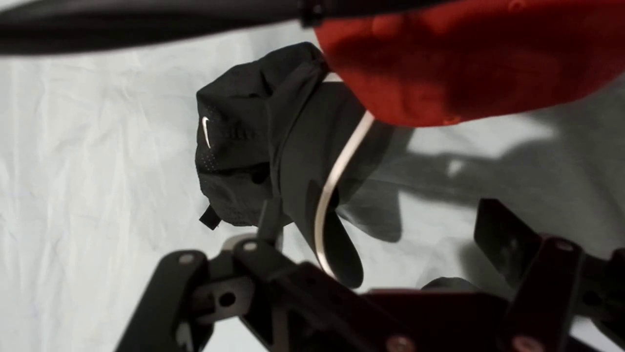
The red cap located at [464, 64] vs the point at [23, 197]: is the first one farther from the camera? No
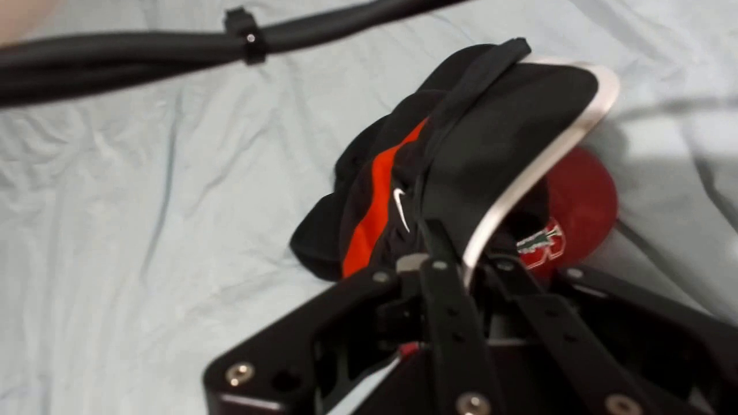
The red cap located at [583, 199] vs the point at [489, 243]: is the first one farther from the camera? Yes
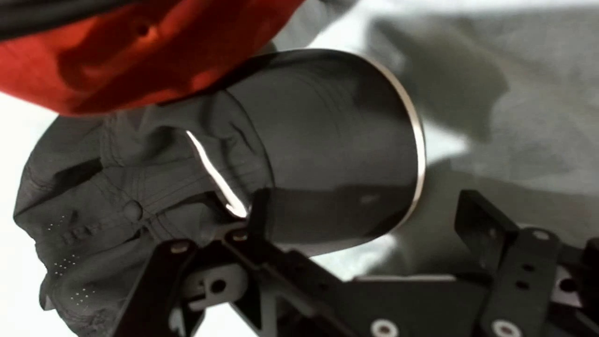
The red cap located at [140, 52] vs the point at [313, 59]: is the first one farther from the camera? No
